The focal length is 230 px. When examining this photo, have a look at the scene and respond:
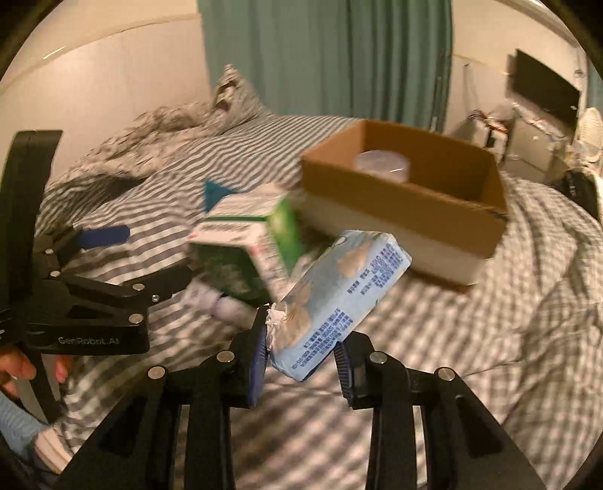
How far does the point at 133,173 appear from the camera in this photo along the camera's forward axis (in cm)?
44.0

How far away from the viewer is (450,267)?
0.198 m

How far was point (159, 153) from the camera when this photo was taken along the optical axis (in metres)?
0.500

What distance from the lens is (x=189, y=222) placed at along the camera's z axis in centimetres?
32.1

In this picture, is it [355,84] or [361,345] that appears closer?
[361,345]

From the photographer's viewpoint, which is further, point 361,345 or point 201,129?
point 201,129

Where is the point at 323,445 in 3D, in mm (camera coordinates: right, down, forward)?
(16, 134, 120)

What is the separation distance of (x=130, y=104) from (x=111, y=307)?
2.448 feet

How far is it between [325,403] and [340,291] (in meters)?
0.120

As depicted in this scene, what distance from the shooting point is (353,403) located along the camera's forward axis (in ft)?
0.205

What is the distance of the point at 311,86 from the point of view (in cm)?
131.8

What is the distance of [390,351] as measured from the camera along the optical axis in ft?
0.587

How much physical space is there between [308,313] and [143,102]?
0.823 metres

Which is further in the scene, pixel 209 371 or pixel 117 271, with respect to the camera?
pixel 117 271

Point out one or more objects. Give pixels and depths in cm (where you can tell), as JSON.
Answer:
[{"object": "bed", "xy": [490, 358]}, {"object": "cardboard box", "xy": [407, 211], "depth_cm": 18.9}]

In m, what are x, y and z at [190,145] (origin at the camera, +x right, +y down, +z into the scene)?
(-0.270, -0.263, 0.480)

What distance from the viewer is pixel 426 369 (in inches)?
6.58

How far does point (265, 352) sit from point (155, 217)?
273 mm
